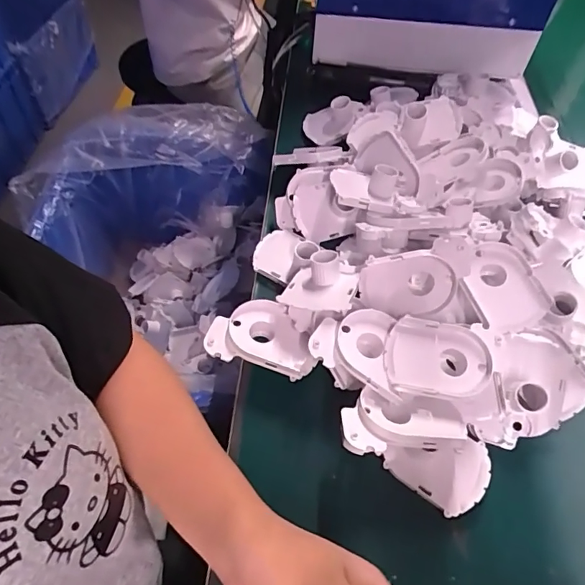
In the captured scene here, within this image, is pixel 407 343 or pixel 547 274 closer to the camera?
pixel 407 343

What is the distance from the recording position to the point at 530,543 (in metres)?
0.36

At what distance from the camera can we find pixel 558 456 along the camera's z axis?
396mm

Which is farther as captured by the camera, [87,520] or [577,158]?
[577,158]

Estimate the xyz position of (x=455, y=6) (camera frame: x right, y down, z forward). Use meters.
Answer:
(0.252, -0.442, 0.713)

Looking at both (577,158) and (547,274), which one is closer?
(547,274)

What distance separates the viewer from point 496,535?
0.36m

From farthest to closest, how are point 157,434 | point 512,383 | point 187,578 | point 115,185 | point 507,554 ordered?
point 115,185
point 187,578
point 512,383
point 507,554
point 157,434

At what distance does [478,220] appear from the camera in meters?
0.49

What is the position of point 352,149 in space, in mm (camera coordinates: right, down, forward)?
(72, -170, 552)

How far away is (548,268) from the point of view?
46.0 centimetres

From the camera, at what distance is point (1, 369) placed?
24.0cm

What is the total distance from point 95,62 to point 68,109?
0.20 meters

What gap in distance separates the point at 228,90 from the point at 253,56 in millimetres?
144

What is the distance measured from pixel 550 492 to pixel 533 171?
1.131ft

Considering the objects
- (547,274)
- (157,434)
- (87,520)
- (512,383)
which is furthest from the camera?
(547,274)

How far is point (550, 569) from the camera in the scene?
353 mm

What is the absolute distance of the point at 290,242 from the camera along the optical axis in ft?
1.67

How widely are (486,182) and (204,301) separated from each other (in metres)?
0.50

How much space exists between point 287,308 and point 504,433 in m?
0.22

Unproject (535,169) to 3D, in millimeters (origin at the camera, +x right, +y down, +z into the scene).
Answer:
(280, -141, 533)

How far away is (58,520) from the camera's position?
0.25m

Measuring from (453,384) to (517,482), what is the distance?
0.311 ft
